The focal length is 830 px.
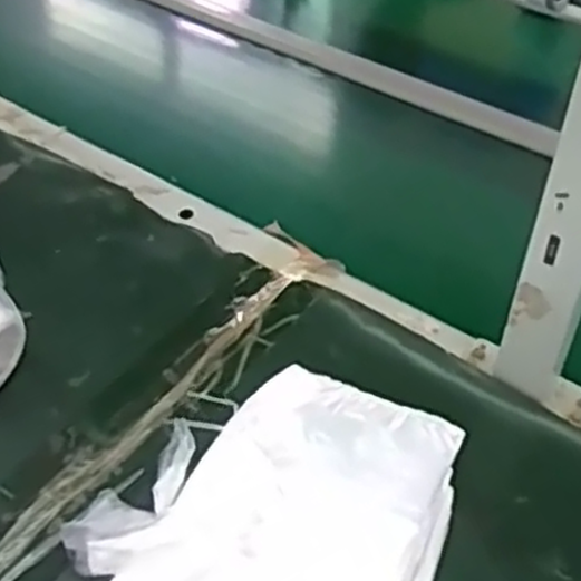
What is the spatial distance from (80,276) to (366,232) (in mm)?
1978

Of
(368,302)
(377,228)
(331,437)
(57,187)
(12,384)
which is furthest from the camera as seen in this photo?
(377,228)

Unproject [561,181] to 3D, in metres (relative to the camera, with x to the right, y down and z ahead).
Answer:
(0.165, -0.067, 0.495)

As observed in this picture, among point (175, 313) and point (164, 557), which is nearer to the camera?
point (164, 557)

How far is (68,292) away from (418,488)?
0.332m

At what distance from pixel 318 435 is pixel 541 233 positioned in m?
0.192

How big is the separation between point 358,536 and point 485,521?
10.5cm

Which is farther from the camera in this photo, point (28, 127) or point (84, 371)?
point (28, 127)

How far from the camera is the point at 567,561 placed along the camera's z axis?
0.533 metres

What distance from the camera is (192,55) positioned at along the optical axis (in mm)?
2659

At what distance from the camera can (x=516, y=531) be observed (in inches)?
21.48

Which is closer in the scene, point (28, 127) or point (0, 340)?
point (0, 340)

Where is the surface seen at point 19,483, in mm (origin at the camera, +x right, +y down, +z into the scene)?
(-173, 121, 563)

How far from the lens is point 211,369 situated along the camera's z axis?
24.51 inches

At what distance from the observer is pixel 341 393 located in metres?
0.574

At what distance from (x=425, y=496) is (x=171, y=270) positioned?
29.8 centimetres

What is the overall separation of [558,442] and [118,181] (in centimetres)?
46.1

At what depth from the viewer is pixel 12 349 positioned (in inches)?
23.67

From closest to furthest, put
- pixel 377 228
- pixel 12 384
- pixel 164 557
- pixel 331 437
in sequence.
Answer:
pixel 164 557 → pixel 331 437 → pixel 12 384 → pixel 377 228

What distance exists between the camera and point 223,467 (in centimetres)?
52.0

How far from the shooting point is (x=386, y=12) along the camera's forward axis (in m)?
1.965

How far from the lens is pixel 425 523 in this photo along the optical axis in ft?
1.649

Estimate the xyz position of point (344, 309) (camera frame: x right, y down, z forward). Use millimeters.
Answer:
(42, 12, 655)
